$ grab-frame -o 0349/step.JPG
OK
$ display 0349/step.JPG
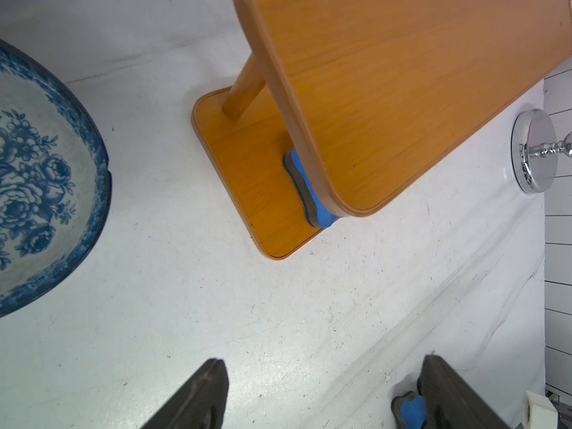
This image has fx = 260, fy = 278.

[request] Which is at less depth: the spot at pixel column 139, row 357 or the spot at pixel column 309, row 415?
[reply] Comparing the spot at pixel column 139, row 357 with the spot at pixel column 309, row 415, the nearer to the camera is the spot at pixel column 139, row 357.
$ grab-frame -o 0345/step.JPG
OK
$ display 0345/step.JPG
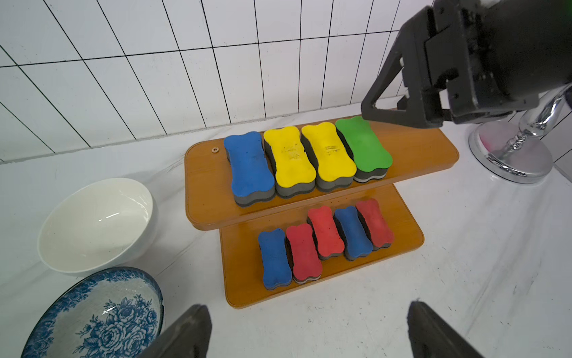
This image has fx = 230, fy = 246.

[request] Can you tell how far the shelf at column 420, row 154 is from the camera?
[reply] The range from the camera to the shelf at column 420, row 154 is 0.241 m.
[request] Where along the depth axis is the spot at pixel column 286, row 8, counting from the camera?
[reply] The spot at pixel column 286, row 8 sits 0.385 m from the camera.
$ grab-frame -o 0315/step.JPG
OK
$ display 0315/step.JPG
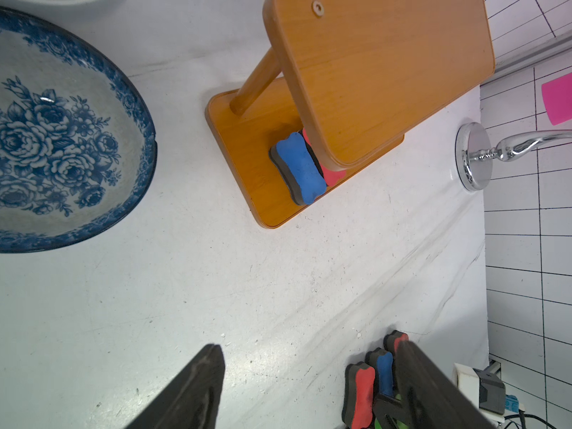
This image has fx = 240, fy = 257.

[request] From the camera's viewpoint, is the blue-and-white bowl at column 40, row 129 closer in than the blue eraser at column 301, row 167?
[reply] Yes.
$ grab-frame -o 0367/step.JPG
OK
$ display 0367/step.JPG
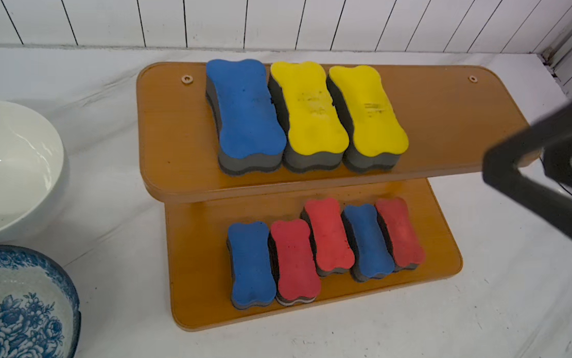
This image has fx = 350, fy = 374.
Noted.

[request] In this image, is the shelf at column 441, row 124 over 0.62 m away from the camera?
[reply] No.
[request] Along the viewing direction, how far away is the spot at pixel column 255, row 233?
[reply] The camera sees the spot at pixel column 255, row 233 at a depth of 0.310 m.
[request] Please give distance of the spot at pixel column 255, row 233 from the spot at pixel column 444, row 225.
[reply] A straight line from the spot at pixel column 255, row 233 to the spot at pixel column 444, row 225 would be 0.216 m long.
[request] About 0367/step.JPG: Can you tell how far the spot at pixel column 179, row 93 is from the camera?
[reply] From the lens, the spot at pixel column 179, row 93 is about 0.226 m away.
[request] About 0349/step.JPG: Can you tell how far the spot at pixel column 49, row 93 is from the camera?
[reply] The spot at pixel column 49, row 93 is at a depth of 0.140 m.
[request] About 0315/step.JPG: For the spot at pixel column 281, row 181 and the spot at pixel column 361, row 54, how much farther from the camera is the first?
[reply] Compared with the spot at pixel column 361, row 54, the spot at pixel column 281, row 181 is farther from the lens by 0.122 m.
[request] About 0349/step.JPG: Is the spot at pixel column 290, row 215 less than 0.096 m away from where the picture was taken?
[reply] No.
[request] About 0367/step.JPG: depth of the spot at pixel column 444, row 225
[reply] The camera sees the spot at pixel column 444, row 225 at a depth of 0.380 m.
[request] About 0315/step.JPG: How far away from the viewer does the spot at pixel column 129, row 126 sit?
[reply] Measured from the camera, the spot at pixel column 129, row 126 is 0.178 m away.
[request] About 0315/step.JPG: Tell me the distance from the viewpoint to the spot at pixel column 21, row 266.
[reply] The image puts the spot at pixel column 21, row 266 at a depth of 0.174 m.
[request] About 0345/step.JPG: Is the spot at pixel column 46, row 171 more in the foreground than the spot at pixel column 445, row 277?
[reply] No.
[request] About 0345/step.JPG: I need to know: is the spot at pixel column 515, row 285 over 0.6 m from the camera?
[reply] No.
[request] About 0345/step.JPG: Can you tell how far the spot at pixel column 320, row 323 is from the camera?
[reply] Seen from the camera, the spot at pixel column 320, row 323 lies at a depth of 0.278 m.
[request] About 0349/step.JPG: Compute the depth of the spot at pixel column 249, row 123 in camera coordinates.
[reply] The distance from the camera to the spot at pixel column 249, row 123 is 0.222 m.
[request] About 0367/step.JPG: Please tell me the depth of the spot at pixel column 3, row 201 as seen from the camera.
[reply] The camera is separated from the spot at pixel column 3, row 201 by 0.304 m.
